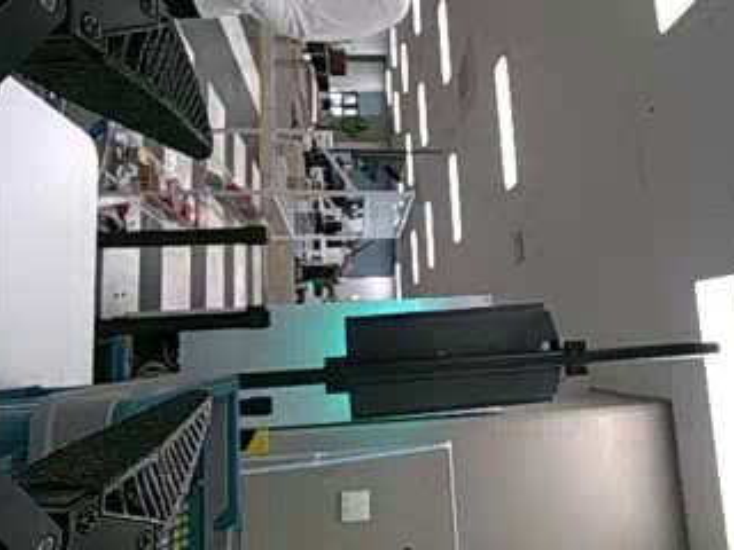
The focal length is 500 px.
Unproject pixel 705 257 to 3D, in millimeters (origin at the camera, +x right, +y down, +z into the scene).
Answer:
(1474, -75, 2041)

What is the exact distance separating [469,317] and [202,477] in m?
1.21

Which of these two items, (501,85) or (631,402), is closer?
(631,402)

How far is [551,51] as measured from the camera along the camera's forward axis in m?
3.58

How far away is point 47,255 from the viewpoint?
25.67 inches

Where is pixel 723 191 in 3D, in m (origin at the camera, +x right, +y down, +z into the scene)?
(1.475, -0.347, 1.926)

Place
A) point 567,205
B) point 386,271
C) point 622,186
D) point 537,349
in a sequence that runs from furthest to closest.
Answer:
1. point 386,271
2. point 567,205
3. point 622,186
4. point 537,349

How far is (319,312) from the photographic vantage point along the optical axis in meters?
2.46

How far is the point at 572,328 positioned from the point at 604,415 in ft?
3.65

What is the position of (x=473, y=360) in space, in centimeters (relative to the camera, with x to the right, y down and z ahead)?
(34.0, 27.2, 155.2)

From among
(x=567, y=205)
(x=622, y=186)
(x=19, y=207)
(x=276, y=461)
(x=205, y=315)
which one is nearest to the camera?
(x=19, y=207)

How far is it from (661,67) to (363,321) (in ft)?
6.42

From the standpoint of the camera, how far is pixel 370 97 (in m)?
7.17

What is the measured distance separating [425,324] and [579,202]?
80.89 inches

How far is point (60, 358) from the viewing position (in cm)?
66.8

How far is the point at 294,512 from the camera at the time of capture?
2.21 metres

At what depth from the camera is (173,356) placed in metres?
2.40

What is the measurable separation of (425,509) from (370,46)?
6783 mm

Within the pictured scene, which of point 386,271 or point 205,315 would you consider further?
point 386,271

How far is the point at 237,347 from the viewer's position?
243.7cm

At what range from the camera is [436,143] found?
279.05 inches

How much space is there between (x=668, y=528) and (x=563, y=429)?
2.220 feet

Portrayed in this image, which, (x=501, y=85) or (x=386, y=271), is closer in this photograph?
(x=501, y=85)
